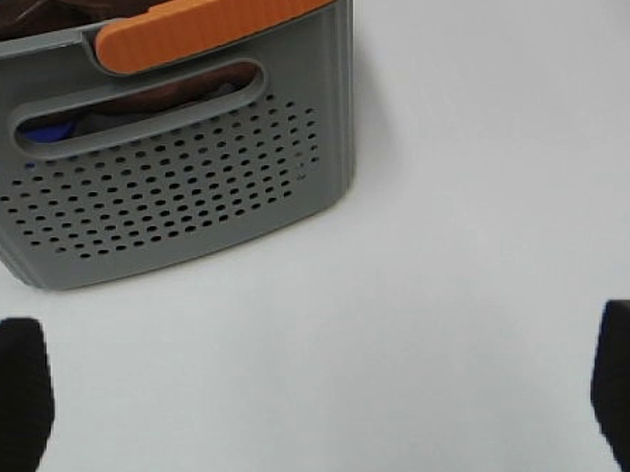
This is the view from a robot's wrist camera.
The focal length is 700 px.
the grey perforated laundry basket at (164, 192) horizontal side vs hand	left
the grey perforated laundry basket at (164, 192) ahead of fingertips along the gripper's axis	25.2 centimeters
